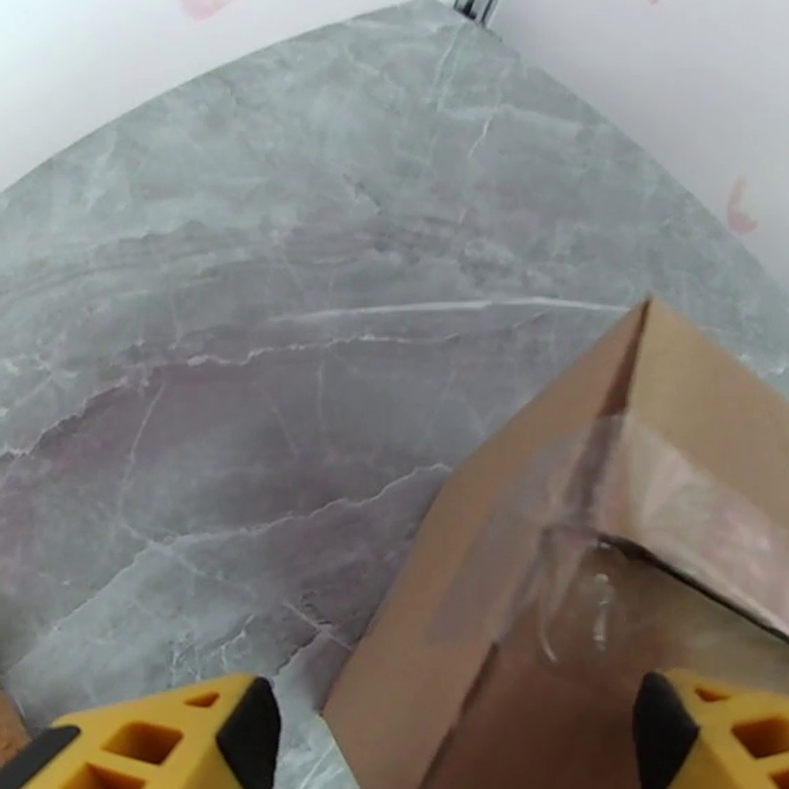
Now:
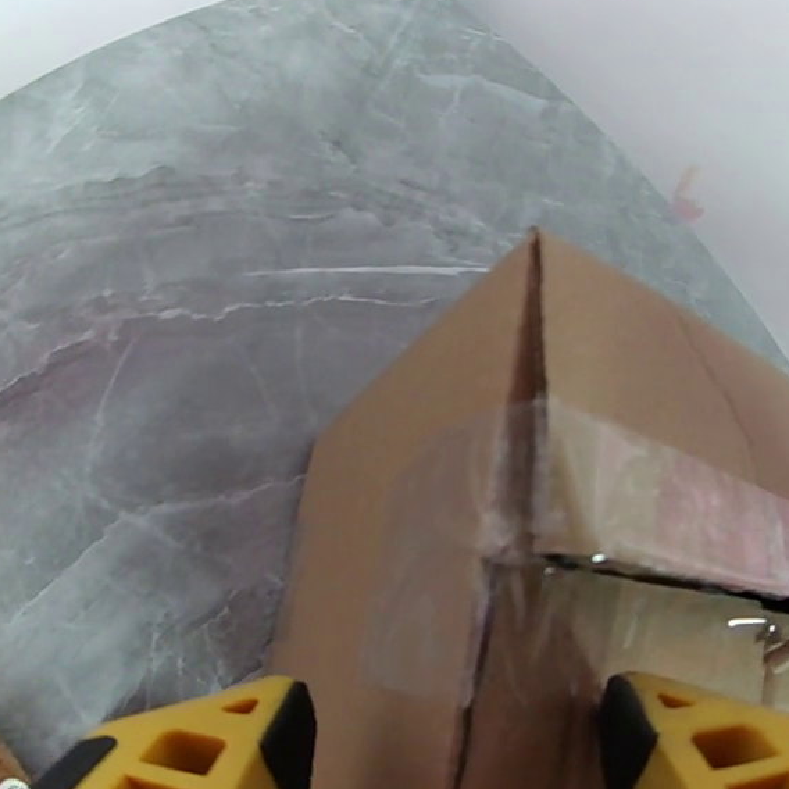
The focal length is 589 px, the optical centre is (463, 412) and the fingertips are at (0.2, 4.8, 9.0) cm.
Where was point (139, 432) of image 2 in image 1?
[167, 470]
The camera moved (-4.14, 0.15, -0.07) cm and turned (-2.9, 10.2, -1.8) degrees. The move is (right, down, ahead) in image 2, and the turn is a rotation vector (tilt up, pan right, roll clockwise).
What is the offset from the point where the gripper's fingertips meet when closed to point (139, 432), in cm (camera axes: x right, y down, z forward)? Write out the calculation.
In image 1: (167, 470)
Lens distortion: small
Corrected for the turn = (167, 470) rotated by (2.9, -10.2, 1.8) degrees = (21, 433)
Parallax in x = 21 - 139 = -118 px
Pixels from centre = 21 - 463 = -442 px
Depth = (focal length · move right - pixels from centre · move ahead) / parallax = (589 · (-4.14) - (-442) · (-0.07)) / (-118) = (-2438.46 - 30.94) / (-118) = -2469.4 / (-118) = 20.9 cm
Right of the camera ≈ -13.1 cm
Down from the camera ≈ 0.8 cm
From the fingertips = (right, down, depth) - fingertips = (-13.1, 0.8, 20.9) - (0.2, 4.8, 9.0) = (-13.3, -4.0, 11.9) cm
Would closing now pinch that exact spot? no
